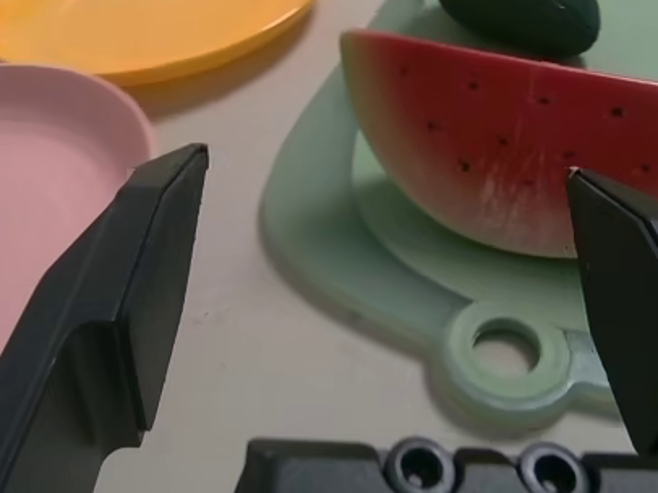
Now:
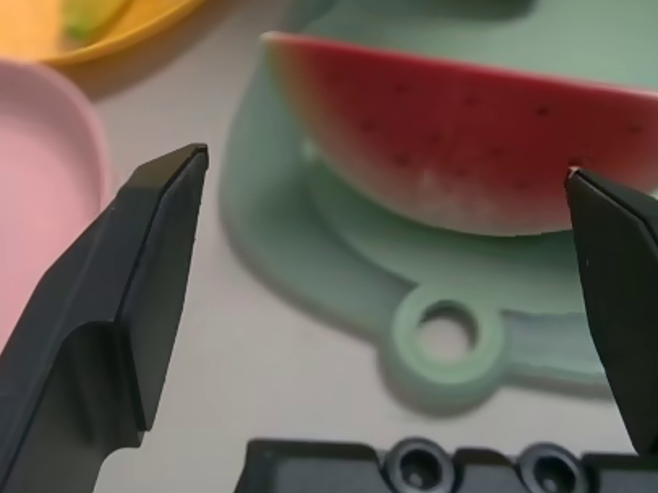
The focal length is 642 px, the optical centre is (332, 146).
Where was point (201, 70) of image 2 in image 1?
[251, 105]
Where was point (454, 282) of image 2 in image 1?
[513, 301]
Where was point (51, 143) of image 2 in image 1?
[93, 151]
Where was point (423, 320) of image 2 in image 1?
[478, 338]
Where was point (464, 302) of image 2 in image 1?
[523, 320]
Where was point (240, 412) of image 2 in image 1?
[269, 421]
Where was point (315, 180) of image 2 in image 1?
[362, 203]
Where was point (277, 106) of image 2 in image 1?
[326, 138]
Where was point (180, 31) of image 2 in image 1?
[233, 71]
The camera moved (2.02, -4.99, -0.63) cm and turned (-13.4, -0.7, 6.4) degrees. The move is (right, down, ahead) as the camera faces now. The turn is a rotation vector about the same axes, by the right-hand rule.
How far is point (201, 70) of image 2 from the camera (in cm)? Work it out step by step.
Match in image 1: (251, 105)
Lens distortion: small
Without the rotation = (251, 105) rotated by (13.4, 0.7, -6.4) degrees = (243, -41)
Parallax in y = -41 - 70 = -111 px
Pixels from centre = -41 - 146 = -187 px
Depth = (focal length · move down - pixels from centre · move ahead) / parallax = (642 · (-4.99) - (-187) · (-0.63)) / (-111) = (-3203.58 - 117.81) / (-111) = -3321.39 / (-111) = 29.9 cm
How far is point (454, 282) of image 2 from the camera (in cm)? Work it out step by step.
Match in image 1: (513, 301)
Lens distortion: small
Without the rotation = (513, 301) rotated by (13.4, 0.7, -6.4) degrees = (525, 128)
Parallax in y = 128 - 282 = -154 px
Pixels from centre = 128 - 146 = -18 px
Depth = (focal length · move down - pixels from centre · move ahead) / parallax = (642 · (-4.99) - (-18) · (-0.63)) / (-154) = (-3203.58 - 11.34) / (-154) = -3214.92 / (-154) = 20.9 cm
